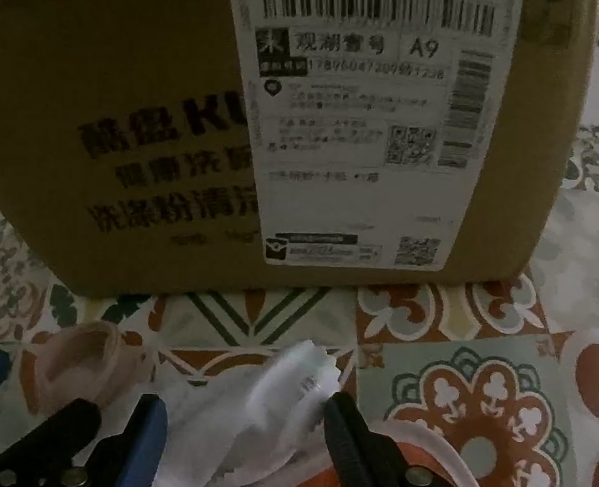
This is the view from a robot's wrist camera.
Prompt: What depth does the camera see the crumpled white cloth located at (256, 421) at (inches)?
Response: 4.4 in

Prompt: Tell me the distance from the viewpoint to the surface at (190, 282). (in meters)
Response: 0.170 m

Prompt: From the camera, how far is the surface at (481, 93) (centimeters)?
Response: 9.7 cm

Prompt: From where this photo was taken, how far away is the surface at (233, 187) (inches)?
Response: 5.0 in

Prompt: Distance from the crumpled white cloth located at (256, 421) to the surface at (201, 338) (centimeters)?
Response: 6.4 cm

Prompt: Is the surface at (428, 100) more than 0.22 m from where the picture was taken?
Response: no

